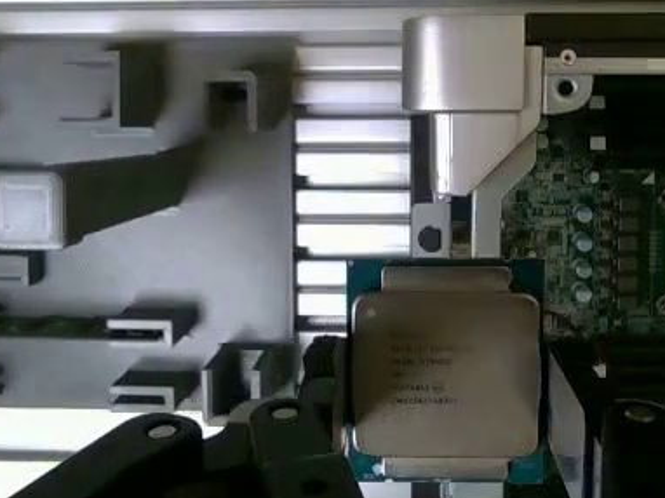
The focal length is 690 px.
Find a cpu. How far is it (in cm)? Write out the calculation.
Pixel: (441, 376)
Opposite edges: (446, 262), (446, 477)
Size in pixels = 477 - 262 = 215 px
Physical size ≈ 4.3 cm
Depth = focal length · physical size / size in pixels = 690 · 4.3 / 215 = 13.8 cm
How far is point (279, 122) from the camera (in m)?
0.373
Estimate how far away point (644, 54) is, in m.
0.208
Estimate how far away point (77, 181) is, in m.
0.250
